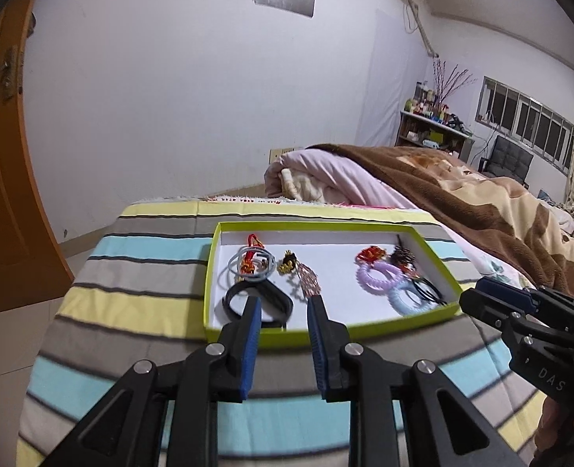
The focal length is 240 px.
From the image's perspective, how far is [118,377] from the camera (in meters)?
0.138

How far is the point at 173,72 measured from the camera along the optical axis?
2.694ft

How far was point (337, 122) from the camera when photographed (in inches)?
62.37

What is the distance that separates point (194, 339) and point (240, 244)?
142 millimetres

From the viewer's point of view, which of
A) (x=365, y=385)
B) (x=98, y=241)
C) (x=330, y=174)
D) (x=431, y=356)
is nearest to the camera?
(x=365, y=385)

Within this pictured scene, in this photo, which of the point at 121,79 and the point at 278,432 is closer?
the point at 278,432

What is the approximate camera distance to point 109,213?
969mm

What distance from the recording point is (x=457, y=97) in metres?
1.761

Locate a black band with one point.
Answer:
[277, 298]

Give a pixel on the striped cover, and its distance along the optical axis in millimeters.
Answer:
[137, 285], 226 millimeters

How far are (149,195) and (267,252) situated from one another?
1.064 meters

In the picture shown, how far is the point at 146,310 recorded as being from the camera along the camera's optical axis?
0.663 ft

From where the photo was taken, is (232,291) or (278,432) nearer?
(278,432)

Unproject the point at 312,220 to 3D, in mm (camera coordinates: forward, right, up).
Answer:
(366, 38, 20)

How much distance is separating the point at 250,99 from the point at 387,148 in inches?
29.35

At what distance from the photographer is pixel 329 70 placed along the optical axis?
129.3 centimetres

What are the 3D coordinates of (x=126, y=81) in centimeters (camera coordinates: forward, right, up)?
(71.0, -68.3, 66.1)

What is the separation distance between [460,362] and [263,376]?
0.677ft

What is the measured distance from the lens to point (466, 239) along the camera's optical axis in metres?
0.494
